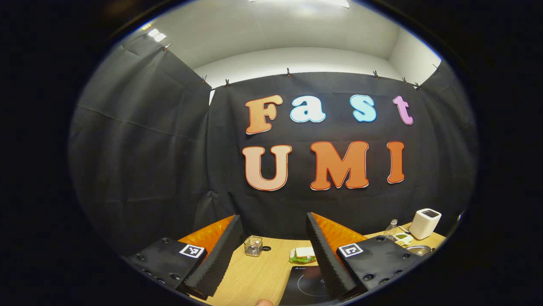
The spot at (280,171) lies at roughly 82 cm from the camera.
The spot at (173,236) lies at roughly 43 cm from the camera.
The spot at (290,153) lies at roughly 82 cm from the camera.
